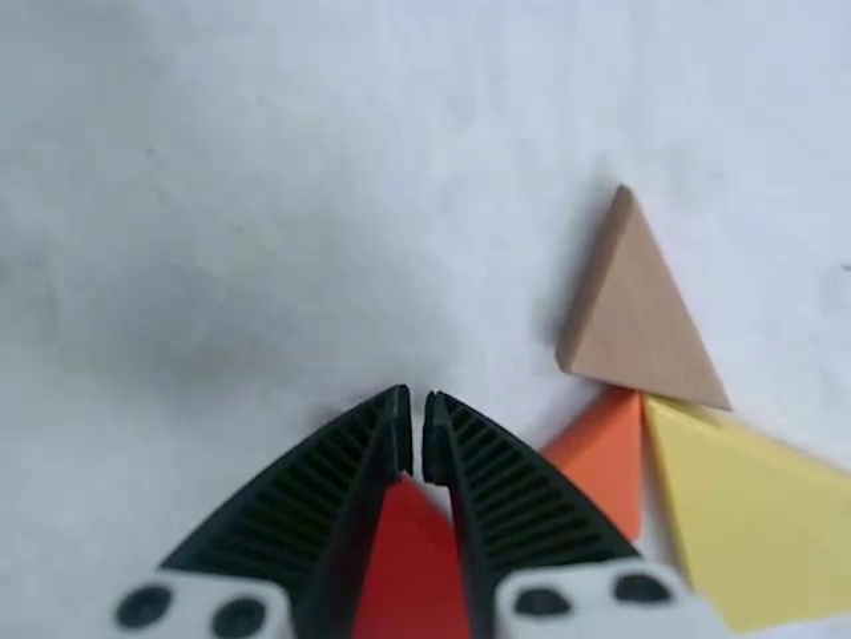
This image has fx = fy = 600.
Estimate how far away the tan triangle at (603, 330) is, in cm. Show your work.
Physical span ≈ 2.5 cm
Endpoints: (556, 352), (679, 295)
Span in the image = √((679 - 556)² + (352 - 295)²) = 136 px
Depth = focal length × physical span / span in the image = 600 × 2.5 / 136 = 11.0 cm
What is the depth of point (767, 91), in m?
0.10
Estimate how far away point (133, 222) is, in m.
0.11
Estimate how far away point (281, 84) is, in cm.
10.0
